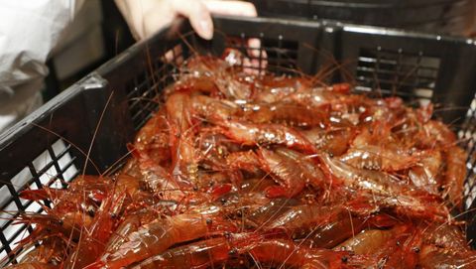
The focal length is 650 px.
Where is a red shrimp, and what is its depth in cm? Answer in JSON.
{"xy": [387, 190], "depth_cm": 59.6}
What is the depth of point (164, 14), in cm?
69.5
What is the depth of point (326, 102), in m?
0.70
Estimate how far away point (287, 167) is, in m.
0.59
